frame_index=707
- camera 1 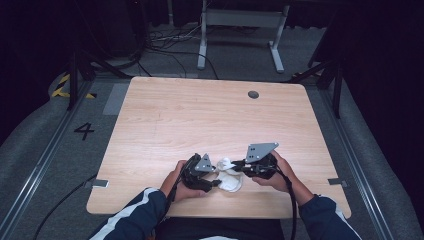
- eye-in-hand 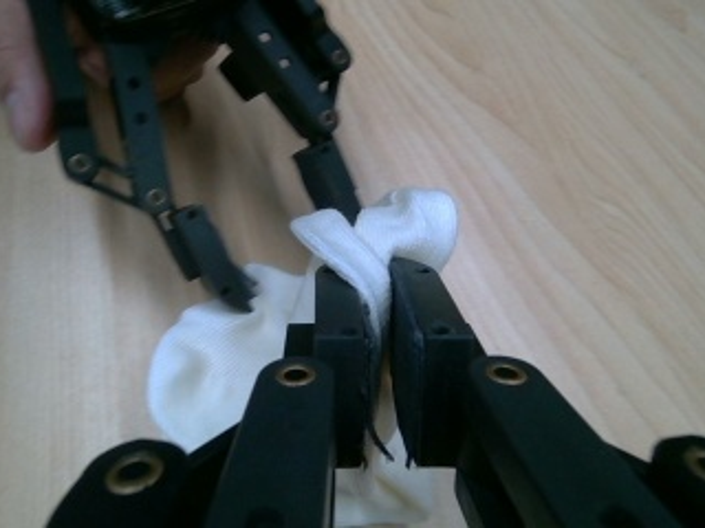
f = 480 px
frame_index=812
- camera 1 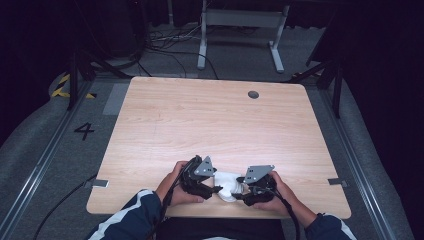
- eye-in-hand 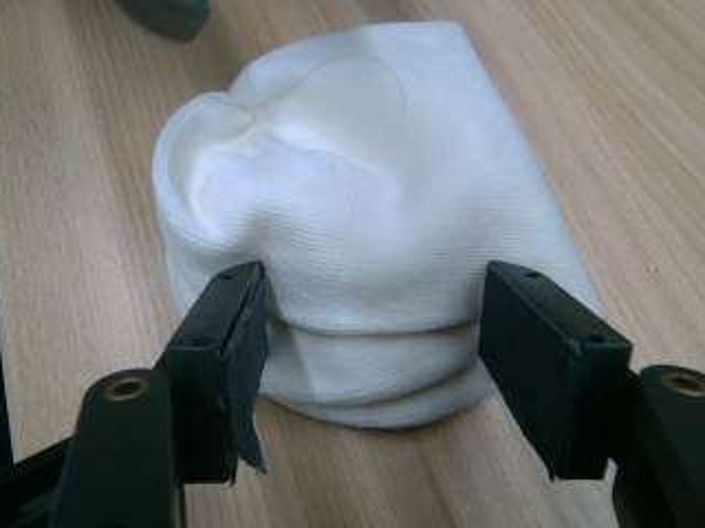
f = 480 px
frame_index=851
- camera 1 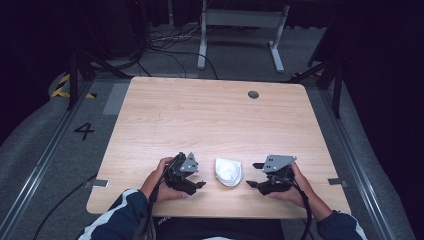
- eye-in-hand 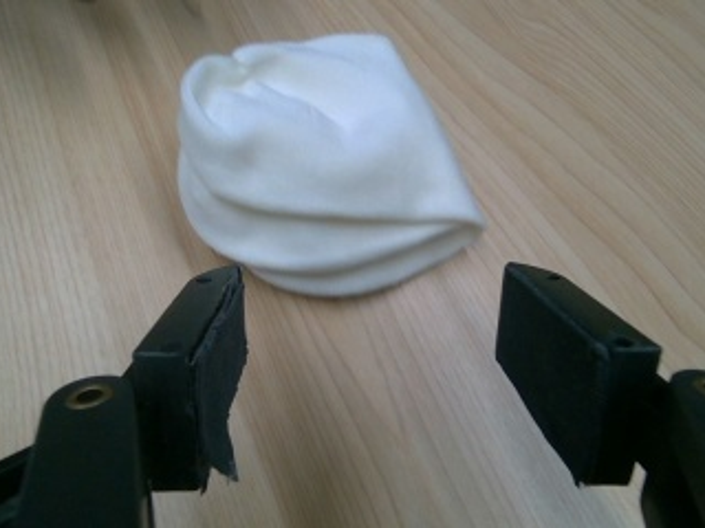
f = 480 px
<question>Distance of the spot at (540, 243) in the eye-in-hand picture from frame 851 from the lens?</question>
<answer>17.8 cm</answer>
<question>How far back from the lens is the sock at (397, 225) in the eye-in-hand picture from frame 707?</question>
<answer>10.3 cm</answer>
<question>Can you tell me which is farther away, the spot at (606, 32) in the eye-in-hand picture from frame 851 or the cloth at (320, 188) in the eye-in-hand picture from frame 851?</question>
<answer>The spot at (606, 32) in the eye-in-hand picture from frame 851</answer>
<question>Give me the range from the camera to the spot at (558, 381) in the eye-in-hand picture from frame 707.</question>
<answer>18.4 cm</answer>
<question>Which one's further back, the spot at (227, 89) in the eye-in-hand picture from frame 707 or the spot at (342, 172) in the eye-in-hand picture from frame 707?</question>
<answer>The spot at (227, 89) in the eye-in-hand picture from frame 707</answer>
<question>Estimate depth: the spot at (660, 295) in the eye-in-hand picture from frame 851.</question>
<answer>17.5 cm</answer>
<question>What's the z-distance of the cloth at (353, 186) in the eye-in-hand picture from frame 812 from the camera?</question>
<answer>9.0 cm</answer>
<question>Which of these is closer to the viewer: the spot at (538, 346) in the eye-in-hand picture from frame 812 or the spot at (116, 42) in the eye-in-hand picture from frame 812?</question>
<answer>The spot at (538, 346) in the eye-in-hand picture from frame 812</answer>
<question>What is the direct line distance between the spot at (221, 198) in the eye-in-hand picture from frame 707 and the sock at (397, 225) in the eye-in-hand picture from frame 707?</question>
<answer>12.1 cm</answer>
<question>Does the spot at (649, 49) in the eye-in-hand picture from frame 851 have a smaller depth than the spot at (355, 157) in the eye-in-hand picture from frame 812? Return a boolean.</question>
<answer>False</answer>
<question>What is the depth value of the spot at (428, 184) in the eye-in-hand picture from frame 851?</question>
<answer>15.8 cm</answer>
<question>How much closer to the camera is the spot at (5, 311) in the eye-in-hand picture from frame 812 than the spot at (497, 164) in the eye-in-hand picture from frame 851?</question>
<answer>8.0 cm</answer>
